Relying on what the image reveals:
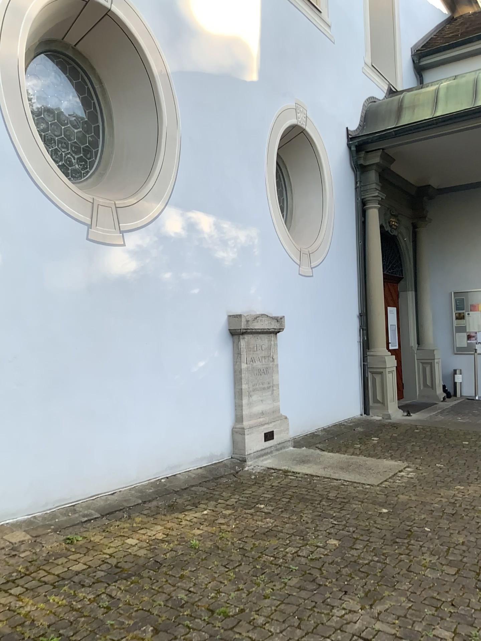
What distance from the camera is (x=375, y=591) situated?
279 centimetres

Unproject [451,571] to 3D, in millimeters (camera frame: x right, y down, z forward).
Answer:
(1206, 1468, 3039)

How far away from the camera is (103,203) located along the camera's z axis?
14.7ft

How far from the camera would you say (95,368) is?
4.31 m

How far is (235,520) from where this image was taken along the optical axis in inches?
151

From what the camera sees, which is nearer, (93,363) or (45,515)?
(45,515)

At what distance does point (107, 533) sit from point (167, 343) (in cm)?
181

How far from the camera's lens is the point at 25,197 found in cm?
386

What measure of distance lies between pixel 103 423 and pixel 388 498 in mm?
2412

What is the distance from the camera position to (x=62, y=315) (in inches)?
161

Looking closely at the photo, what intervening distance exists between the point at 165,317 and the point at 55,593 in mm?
2596

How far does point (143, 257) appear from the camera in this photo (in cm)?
482

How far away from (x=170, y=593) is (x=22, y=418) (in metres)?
1.67

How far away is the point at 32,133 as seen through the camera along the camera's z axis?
396 centimetres

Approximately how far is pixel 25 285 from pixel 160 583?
2205mm

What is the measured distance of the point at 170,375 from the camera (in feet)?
16.1

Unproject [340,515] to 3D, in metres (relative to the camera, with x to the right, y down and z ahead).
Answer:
(0.75, 1.50, 3.96)

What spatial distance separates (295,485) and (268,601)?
2058 mm

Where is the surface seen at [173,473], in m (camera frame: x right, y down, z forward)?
(-0.61, 1.45, 4.85)
